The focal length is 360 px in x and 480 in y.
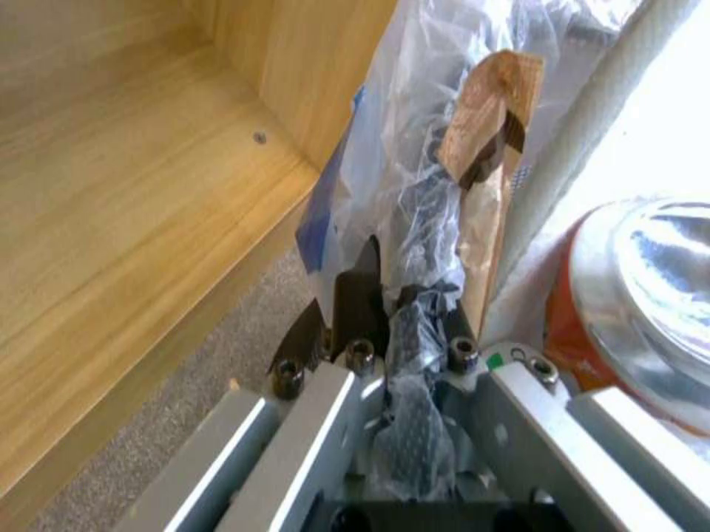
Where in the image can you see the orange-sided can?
(635, 281)

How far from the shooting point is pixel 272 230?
13.85 inches

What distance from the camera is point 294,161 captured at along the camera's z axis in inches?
15.49

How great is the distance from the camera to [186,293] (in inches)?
11.49

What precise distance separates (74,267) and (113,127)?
113mm

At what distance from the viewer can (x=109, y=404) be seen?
25.8 centimetres

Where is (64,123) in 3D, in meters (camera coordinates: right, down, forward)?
(-0.250, -0.094, 0.308)

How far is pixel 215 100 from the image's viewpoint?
384mm

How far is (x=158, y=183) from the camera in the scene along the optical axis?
320 millimetres

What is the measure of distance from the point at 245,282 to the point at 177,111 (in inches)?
5.69

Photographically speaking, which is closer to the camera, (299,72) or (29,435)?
(29,435)

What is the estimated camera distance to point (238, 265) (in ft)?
1.076

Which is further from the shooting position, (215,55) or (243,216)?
(215,55)

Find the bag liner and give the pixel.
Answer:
(414, 347)

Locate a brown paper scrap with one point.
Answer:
(487, 110)

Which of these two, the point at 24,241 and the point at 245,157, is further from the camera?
the point at 245,157

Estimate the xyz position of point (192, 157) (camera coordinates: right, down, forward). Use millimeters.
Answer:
(-155, -80, 346)

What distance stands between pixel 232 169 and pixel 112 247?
11.9 cm

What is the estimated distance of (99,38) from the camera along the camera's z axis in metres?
0.358

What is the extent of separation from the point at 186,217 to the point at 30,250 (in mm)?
107
